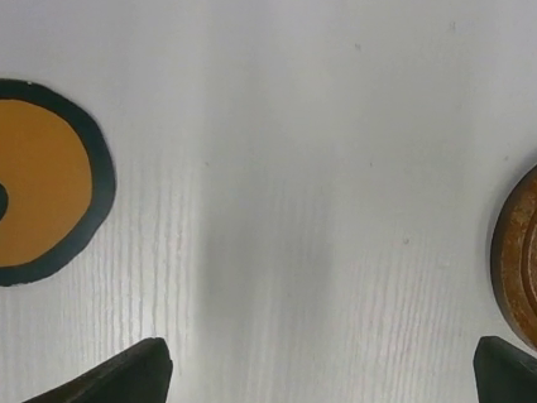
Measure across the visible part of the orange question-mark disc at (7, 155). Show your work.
Real size ≈ 8.2 cm
Edge pixels: (3, 80), (15, 283)
Apparent size = √((15 - 3)² + (283 - 80)²) = 203 px
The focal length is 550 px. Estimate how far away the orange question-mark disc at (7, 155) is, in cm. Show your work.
Distance = focal length × real size / apparent size = 550 × 8.2 / 203 = 22.2 cm
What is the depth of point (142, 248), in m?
0.233
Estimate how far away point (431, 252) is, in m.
0.250
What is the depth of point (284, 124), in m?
0.234
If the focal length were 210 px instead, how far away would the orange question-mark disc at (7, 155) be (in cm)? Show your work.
Distance = focal length × real size / apparent size = 210 × 8.2 / 203 = 8.5 cm
